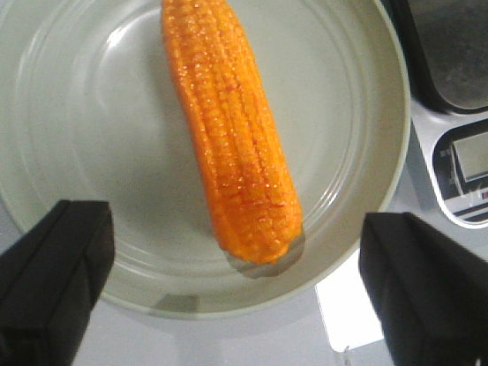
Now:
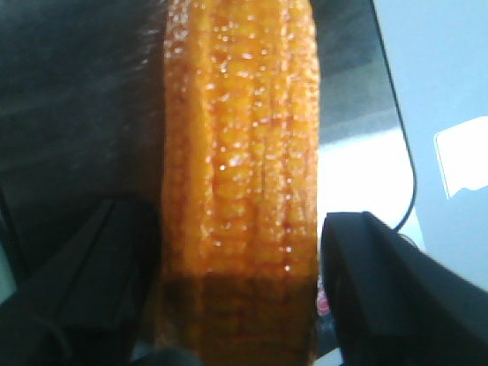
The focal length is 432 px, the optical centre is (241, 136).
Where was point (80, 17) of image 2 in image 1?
out of view
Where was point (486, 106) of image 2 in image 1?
out of view
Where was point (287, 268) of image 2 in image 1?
moved
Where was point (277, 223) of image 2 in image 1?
moved
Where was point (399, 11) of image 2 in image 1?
out of view
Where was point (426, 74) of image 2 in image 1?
out of view
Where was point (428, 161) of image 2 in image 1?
out of view
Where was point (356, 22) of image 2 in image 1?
out of view
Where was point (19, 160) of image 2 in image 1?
out of view
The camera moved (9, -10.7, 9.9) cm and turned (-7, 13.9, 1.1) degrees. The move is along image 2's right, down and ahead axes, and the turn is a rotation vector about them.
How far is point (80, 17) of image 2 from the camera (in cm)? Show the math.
Same point in image 1: out of view, so can't triangulate
Estimated depth ≈ 12.3 cm
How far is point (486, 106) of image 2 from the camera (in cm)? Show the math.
Same point in image 1: out of view, so can't triangulate
Estimated depth ≈ 23.5 cm
